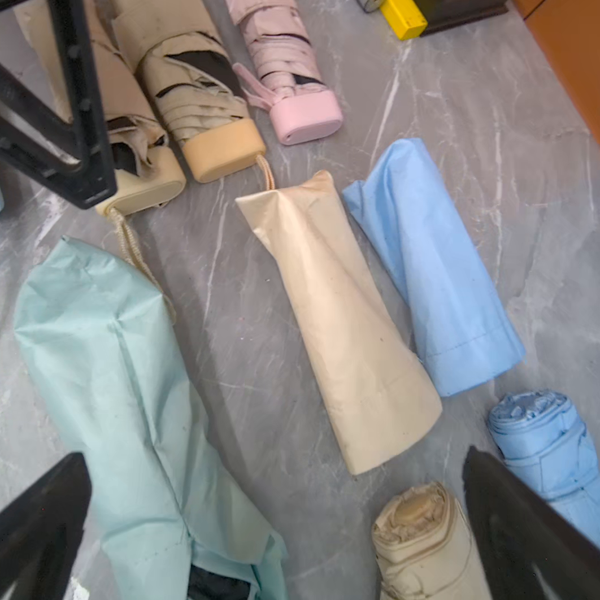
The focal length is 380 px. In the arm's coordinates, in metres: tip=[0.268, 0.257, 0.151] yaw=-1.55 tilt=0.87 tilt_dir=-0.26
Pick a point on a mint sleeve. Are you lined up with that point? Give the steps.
Mint sleeve: pixel (124, 384)
Where the gripper would land, going straight down: (213, 443)
Error right in the picture: about -0.045 m
Error up in the picture: about 0.025 m
Picture right, in the arm's axes = (cos(yaw), sin(yaw)) = (cos(-1.55), sin(-1.55)) = (0.021, -1.000)
Picture up, in the arm's axes = (-sin(yaw), cos(yaw)) = (1.000, 0.021)
Move = error right * picture right + error up * picture up = -0.045 * (0.021, -1.000) + 0.025 * (1.000, 0.021) = (0.024, 0.046) m
Target = tip + move = (0.268, 0.257) + (0.024, 0.046) = (0.292, 0.303) m
Length of the move = sqrt(0.024^2 + 0.046^2) = 0.052 m
Lined up (within 0.02 m)? 0.052 >= 0.02, so no
